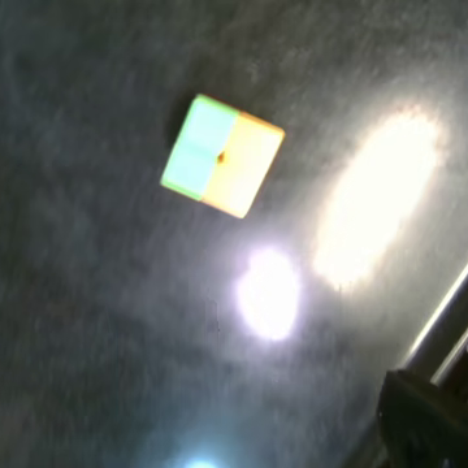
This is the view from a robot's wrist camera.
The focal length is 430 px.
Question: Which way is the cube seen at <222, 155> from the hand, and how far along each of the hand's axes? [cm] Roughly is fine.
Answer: Right by 2 cm; up by 0 cm; forward by 16 cm

